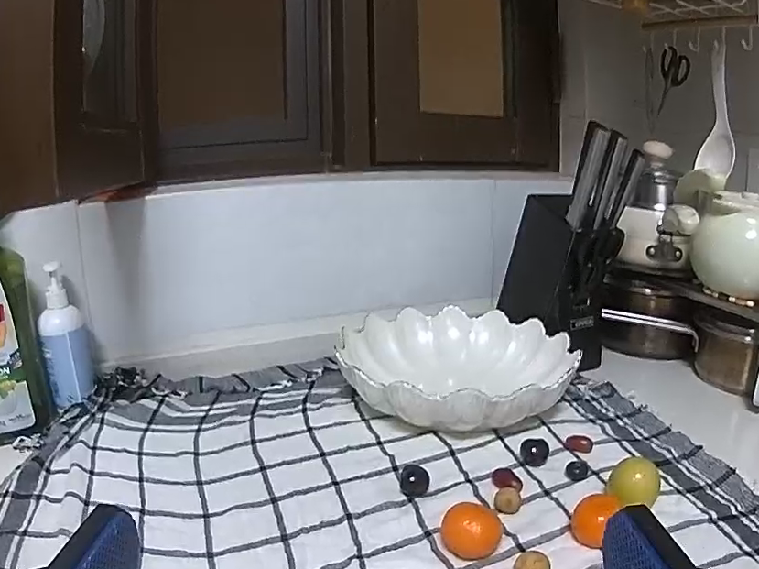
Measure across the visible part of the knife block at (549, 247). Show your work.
Physical size ≈ 18.5 cm
Edge pixels: (549, 194), (549, 333)
Apparent size = 333 - 194 = 139 px
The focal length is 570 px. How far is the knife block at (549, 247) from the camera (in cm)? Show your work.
Distance = focal length × physical size / apparent size = 570 × 18.5 / 139 = 75.9 cm
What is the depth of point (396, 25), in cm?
74.2
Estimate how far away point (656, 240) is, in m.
0.73
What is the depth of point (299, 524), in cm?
44.4
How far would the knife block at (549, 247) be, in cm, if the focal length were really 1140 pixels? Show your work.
Distance = focal length × physical size / apparent size = 1140 × 18.5 / 139 = 151.7 cm
